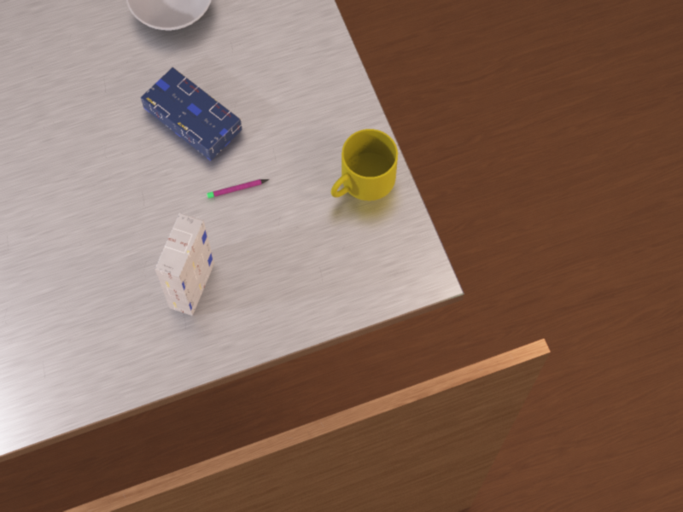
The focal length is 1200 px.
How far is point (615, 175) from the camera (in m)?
2.861
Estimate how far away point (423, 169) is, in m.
2.867
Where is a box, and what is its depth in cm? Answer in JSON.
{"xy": [185, 264], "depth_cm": 175.0}
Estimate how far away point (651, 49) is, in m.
2.997
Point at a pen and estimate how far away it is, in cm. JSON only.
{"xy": [236, 188], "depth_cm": 196.9}
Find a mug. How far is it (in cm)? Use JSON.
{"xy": [367, 165], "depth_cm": 199.0}
